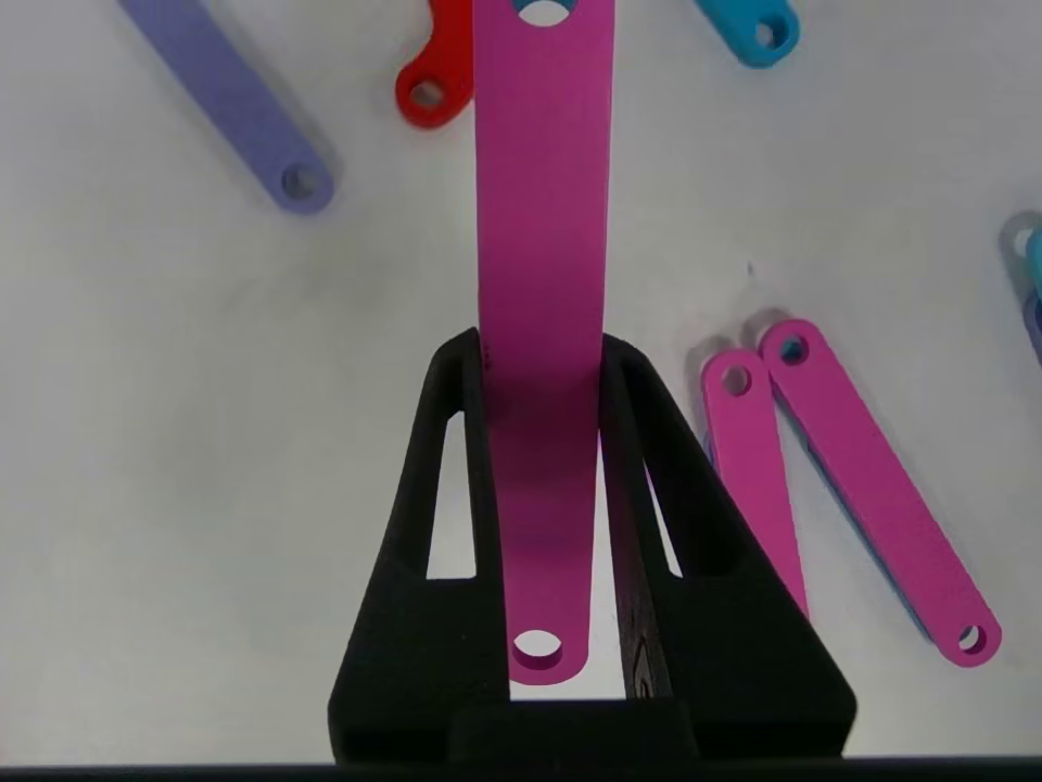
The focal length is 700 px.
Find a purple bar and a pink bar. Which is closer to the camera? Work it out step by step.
Purple bar: at (236, 103), depth: about 19.4 cm
Pink bar: at (542, 217), depth: about 10.9 cm
Compare the depths: 10.9 < 19.4
Closer to the camera: pink bar
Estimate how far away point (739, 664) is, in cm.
6.9
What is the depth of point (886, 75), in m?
0.213
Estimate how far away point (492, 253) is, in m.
0.111
